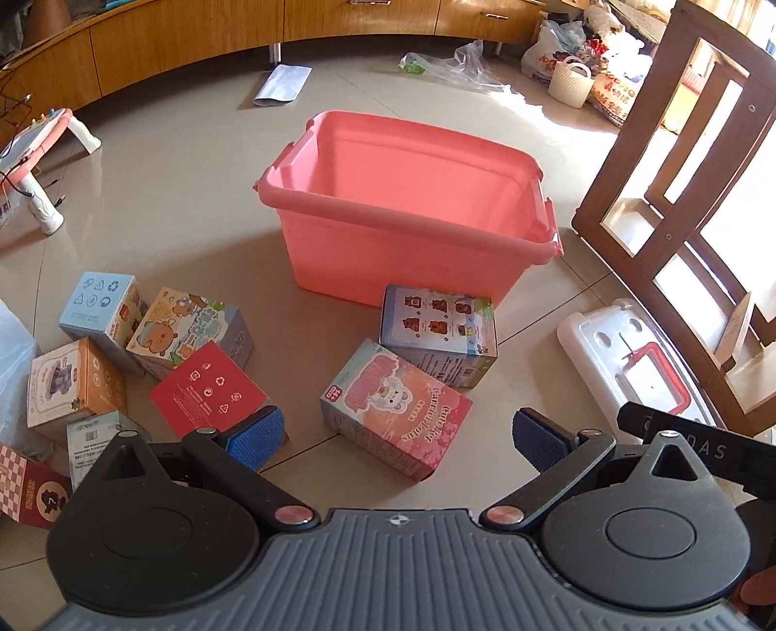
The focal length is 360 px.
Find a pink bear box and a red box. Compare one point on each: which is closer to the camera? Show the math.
Pink bear box: at (394, 407), depth ≈ 28.1 cm
Red box: at (207, 392), depth ≈ 22.7 cm
Compare the depths: 22.7 < 28.1
Closer to the camera: red box
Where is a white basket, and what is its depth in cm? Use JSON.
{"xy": [572, 80], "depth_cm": 90.6}
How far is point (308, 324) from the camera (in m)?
0.395
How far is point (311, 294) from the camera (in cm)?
41.8
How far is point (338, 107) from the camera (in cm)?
70.2
